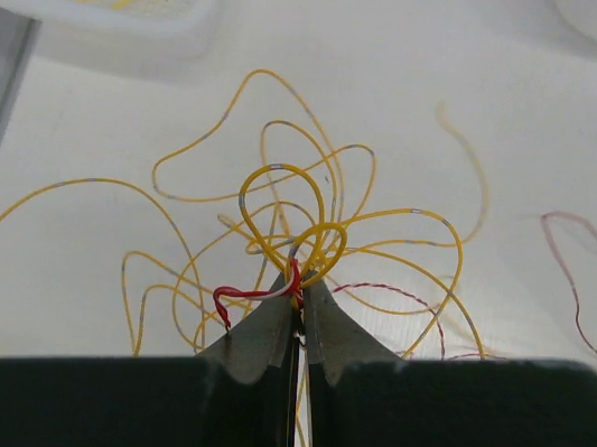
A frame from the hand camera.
How far does point (166,264) lie from the point of view of this shot, in cm?

Roughly 37.3 cm

What distance is point (241,152) from the camera at, in cm?

Roughly 38.5 cm

Determine the distance from point (166,264) to point (479,259). (in cm)

Roughly 26.2 cm

